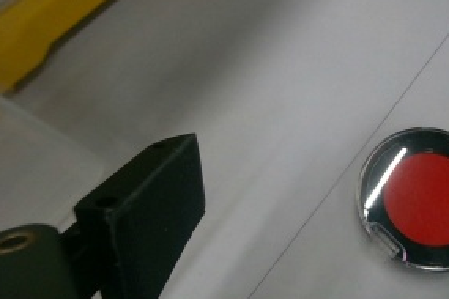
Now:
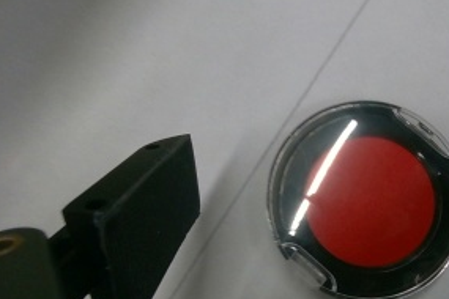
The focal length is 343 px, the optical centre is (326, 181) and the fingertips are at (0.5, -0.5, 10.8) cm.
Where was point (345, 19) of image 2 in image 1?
[414, 70]
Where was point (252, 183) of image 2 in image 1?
[344, 180]
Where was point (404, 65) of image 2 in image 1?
out of view
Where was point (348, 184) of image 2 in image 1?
[415, 185]
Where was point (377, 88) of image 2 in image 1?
[437, 121]
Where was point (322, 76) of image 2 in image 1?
[395, 109]
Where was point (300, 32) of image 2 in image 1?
[381, 77]
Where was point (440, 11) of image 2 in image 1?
out of view
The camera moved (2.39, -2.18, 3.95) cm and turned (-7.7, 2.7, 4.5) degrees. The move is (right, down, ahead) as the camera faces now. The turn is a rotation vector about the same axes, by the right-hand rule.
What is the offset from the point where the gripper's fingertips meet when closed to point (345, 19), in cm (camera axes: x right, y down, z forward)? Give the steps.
Same point in image 1: (414, 70)
Lens distortion: small
With the camera's turn undone = (414, 70) rotated by (7.7, -2.7, -4.5) degrees = (390, 12)
Shift in x = 390 − 345 = 45 px
Pixels from centre = 390 − 326 = 64 px
Depth = (focal length × move right − pixels from centre × move ahead) / shift = (343 × 2.39 − 64 × 3.95) / 45 = (819.77 − 252.8) / 45 = 566.97 / 45 = 12.6 cm
Right of the camera = (x − centre x) × depth / focal length = (345 − 326) × 12.6 / 343 = 0.7 cm
Down from the camera = (y − centre y) × depth / focal length = (19 − 181) × 12.6 / 343 = -6.0 cm
Offset = (right, down, depth) − fingertips = (0.7, -6.0, 12.6) − (0.5, -0.5, 10.8) = (0.2, -5.5, 1.8) cm
Between the fingers? no
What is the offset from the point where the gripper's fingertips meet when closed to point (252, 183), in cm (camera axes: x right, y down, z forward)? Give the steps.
Same point in image 1: (344, 180)
Lens distortion: small
With the camera's turn undone = (344, 180) rotated by (7.7, -2.7, -4.5) degrees = (326, 133)
Shift in x = 326 − 252 = 74 px
Pixels from centre = 326 − 326 = 0 px
Depth = (focal length × move right − pixels from centre × move ahead) / shift = (343 × 2.39 − 0 × 3.95) / 74 = (819.77 − 0) / 74 = 819.77 / 74 = 11.1 cm
Right of the camera = (x − centre x) × depth / focal length = (252 − 326) × 11.1 / 343 = -2.4 cm
Down from the camera = (y − centre y) × depth / focal length = (183 − 181) × 11.1 / 343 = 0.1 cm
Offset = (right, down, depth) − fingertips = (-2.4, 0.1, 11.1) − (0.5, -0.5, 10.8) = (-2.9, 0.6, 0.3) cm
Between the fingers? maybe
